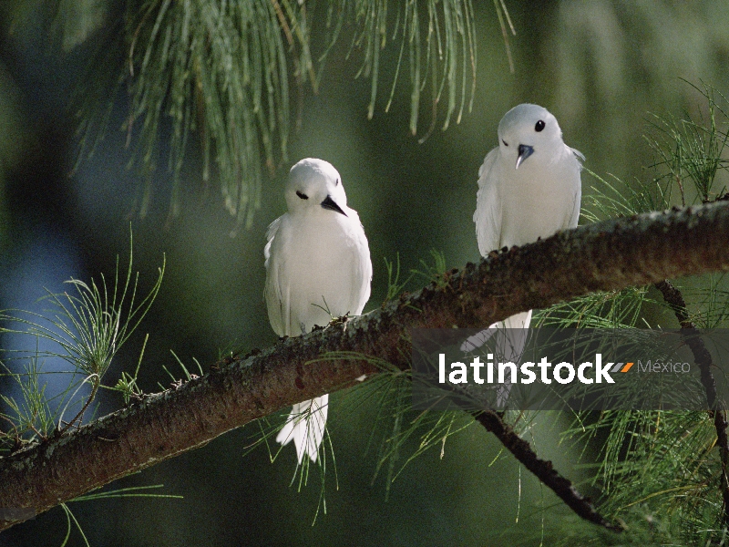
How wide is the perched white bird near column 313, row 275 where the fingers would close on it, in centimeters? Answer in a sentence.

A gripper closing on the perched white bird near column 313, row 275 needs an opening of about 9.3 cm.

